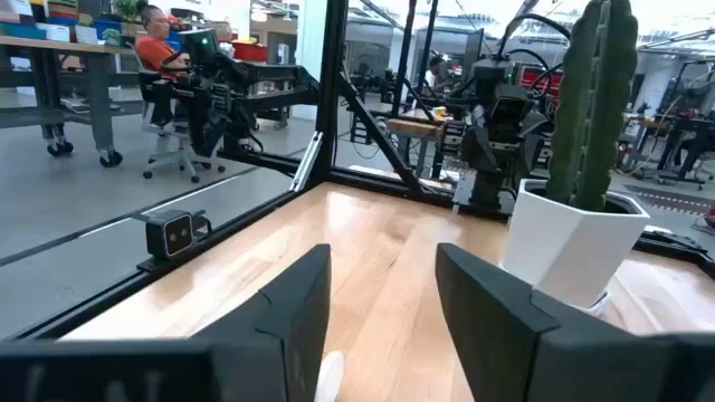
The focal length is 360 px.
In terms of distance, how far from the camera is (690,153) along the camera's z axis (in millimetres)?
4761

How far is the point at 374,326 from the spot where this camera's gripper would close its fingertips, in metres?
0.287

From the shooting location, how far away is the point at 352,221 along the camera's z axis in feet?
2.045

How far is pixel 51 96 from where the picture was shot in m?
3.240

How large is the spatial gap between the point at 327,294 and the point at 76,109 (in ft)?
14.151

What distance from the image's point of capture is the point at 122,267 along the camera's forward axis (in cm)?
192.9

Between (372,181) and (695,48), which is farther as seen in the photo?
(695,48)

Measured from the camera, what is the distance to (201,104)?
2.584 ft

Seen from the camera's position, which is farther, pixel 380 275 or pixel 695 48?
pixel 695 48

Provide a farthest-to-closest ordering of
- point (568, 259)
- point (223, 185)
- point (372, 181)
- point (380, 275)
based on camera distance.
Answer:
point (223, 185), point (372, 181), point (380, 275), point (568, 259)

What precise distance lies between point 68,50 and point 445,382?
382.3cm

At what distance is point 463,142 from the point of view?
0.579 metres

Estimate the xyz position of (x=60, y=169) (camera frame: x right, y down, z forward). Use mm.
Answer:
(-2587, -270, 3129)

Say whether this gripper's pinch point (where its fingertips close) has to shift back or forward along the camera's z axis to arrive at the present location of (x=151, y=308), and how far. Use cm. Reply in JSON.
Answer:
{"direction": "forward", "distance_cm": 24.8}

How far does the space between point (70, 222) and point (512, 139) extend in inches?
106.15

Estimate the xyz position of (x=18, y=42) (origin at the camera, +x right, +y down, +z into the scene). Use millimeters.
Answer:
(-2422, -1125, 2571)

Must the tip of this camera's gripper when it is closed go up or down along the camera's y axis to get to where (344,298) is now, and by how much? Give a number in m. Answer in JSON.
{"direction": "down", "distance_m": 0.094}

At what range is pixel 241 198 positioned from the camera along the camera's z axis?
9.953 ft

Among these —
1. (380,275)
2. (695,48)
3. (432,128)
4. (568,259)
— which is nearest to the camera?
(568,259)

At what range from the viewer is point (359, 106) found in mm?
773

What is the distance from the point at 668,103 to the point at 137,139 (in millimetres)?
6869

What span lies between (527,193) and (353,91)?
0.469m

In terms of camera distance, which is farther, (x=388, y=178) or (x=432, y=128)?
(x=432, y=128)

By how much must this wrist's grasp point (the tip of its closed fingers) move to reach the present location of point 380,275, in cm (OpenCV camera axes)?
(2.0, 7.9, 36.0)

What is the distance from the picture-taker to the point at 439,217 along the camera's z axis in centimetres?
69.1

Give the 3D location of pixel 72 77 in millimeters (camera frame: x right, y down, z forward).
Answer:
(-2691, -1159, 3382)

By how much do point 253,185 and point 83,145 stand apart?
6.774ft
